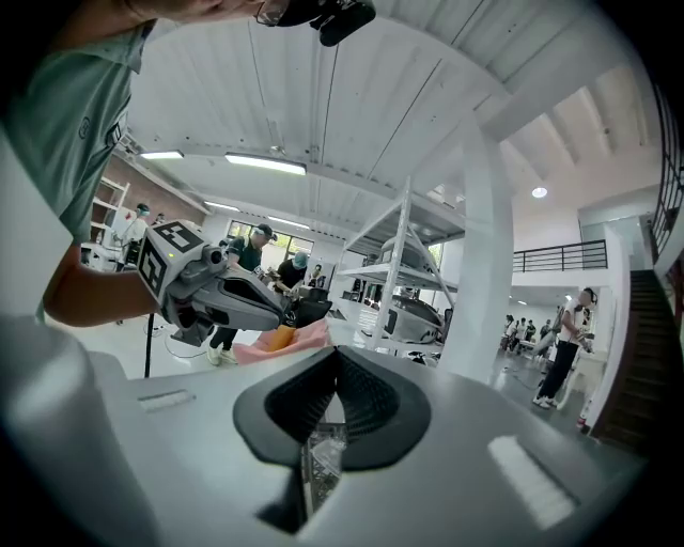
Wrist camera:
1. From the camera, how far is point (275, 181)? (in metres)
~2.835 m
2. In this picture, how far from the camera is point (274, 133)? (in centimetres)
~163.9 cm
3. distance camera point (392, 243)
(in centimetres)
~107.4 cm
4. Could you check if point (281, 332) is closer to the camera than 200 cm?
yes
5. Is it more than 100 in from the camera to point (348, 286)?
yes
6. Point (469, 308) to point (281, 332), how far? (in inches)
~63.8 in
